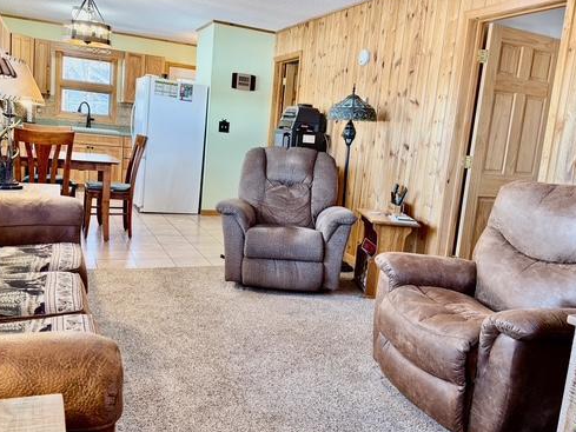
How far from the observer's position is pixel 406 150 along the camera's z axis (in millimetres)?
4129

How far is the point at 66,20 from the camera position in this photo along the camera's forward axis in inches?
282

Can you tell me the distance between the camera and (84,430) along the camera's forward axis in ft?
3.67

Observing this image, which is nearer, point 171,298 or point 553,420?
point 553,420

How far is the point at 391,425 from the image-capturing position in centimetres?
211

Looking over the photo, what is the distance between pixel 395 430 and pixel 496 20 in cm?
281

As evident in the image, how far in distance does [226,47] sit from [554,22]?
3.78 meters

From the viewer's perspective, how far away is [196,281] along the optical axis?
380 centimetres

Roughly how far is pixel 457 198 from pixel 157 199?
12.7 ft

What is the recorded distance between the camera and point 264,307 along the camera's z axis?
3378 mm

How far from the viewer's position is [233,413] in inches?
82.4

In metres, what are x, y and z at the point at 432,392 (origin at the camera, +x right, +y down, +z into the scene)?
(0.59, 0.73, 2.08)

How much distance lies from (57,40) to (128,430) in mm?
7117

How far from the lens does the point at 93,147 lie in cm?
732

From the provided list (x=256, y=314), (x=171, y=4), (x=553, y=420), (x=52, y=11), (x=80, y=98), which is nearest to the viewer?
(x=553, y=420)

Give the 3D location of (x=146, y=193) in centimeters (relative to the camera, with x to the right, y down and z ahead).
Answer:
(-174, -28, 622)

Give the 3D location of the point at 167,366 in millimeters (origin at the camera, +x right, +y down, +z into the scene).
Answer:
(-580, 728, 2436)

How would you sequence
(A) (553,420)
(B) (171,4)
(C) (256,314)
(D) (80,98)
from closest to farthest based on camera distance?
1. (A) (553,420)
2. (C) (256,314)
3. (B) (171,4)
4. (D) (80,98)

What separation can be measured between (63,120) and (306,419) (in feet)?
22.9

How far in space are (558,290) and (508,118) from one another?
1.94 m

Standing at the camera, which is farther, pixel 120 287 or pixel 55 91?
pixel 55 91

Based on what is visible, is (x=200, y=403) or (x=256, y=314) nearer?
(x=200, y=403)

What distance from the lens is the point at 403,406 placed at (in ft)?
7.44
